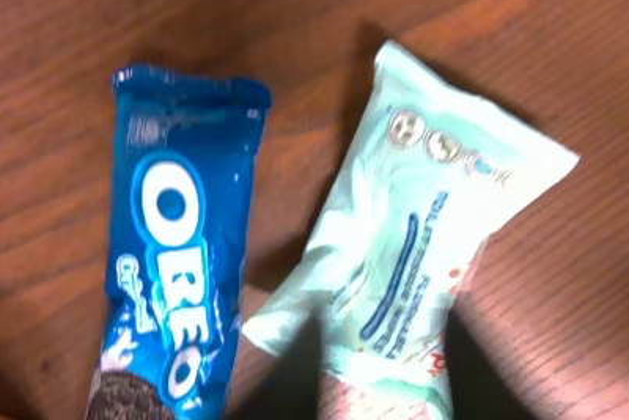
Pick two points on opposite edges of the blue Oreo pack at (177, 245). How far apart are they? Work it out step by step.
Physical size ≈ 4.7 cm
Edge pixels: (110, 240), (243, 251)
Apparent size = √((243 − 110)² + (251 − 240)²) = 133 px
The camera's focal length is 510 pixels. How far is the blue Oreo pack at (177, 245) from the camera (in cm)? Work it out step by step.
Depth = focal length × physical size ÷ apparent size = 510 × 4.7 ÷ 133 = 18.0 cm
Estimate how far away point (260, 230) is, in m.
0.212
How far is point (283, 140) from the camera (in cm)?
21.6
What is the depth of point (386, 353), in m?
0.186
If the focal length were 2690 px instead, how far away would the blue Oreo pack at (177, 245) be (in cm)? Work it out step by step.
Depth = focal length × physical size ÷ apparent size = 2690 × 4.7 ÷ 133 = 95.1 cm
